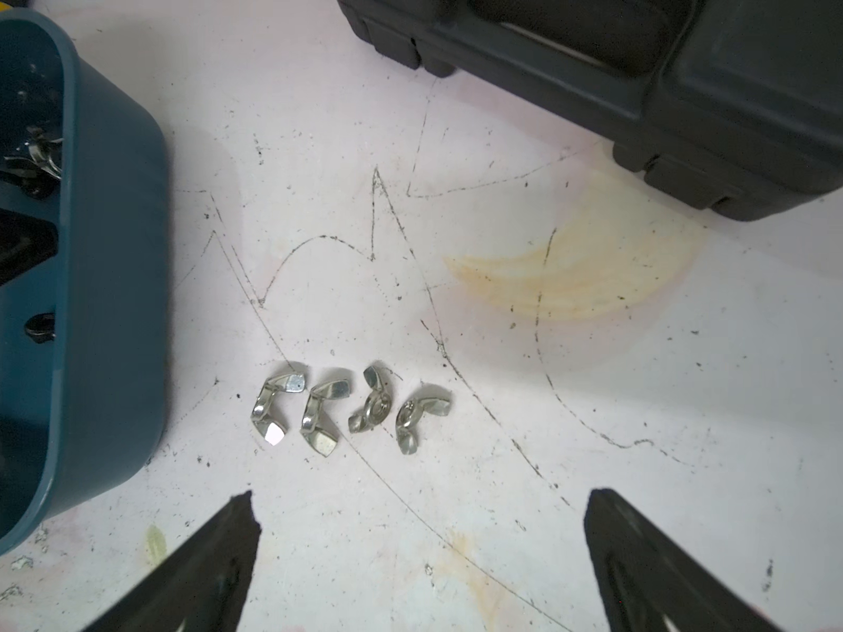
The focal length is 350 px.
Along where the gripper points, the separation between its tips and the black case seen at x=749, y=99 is 6.7 centimeters.
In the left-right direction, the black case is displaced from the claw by 10.4 centimeters to the right.
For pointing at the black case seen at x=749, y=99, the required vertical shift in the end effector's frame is up.
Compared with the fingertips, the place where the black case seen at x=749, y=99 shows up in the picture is higher.
